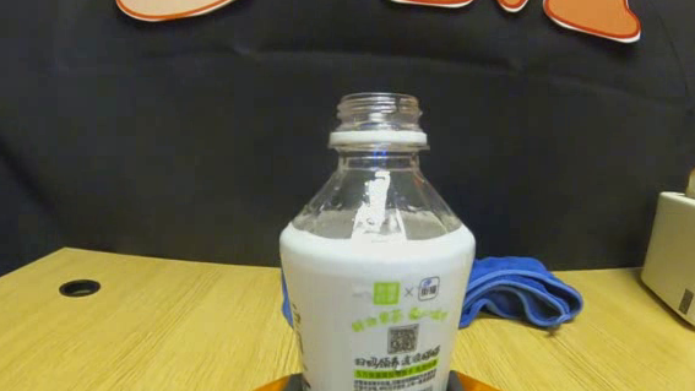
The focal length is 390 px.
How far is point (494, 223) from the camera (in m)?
0.49
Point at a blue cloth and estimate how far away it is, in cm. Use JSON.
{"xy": [515, 288], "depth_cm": 37.7}
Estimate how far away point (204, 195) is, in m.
0.47
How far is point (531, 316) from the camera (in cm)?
36.9
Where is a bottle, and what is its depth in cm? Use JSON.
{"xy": [374, 243], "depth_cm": 9.1}
